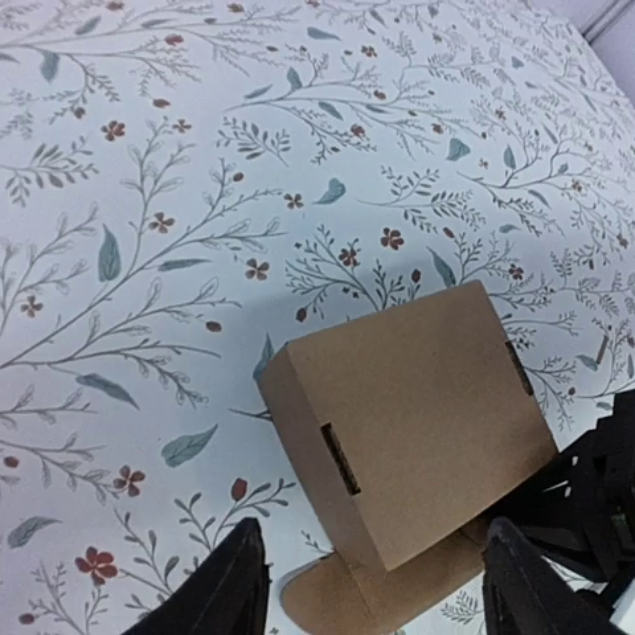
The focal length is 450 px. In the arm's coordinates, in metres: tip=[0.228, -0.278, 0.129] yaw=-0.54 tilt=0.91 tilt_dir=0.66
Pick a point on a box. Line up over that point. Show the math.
Box: at (409, 420)
Spot straight below the gripper: (264, 510)
Error right in the picture ≈ 0.045 m
Error up in the picture ≈ 0.041 m
Picture right, in the arm's axes = (cos(yaw), sin(yaw)) = (cos(-0.54), sin(-0.54)) = (0.858, -0.514)
Picture up, in the arm's axes = (-sin(yaw), cos(yaw)) = (0.514, 0.858)
Move = error right × picture right + error up × picture up = 0.045 × (0.858, -0.514) + 0.041 × (0.514, 0.858) = (0.060, 0.012) m
New position = tip + move = (0.228, -0.278) + (0.060, 0.012) = (0.288, -0.266) m
Distance to move = √(0.060² + 0.012²) = 0.061 m
Lined up before moving (within 0.02 m)? 0.061 ≥ 0.02, so no
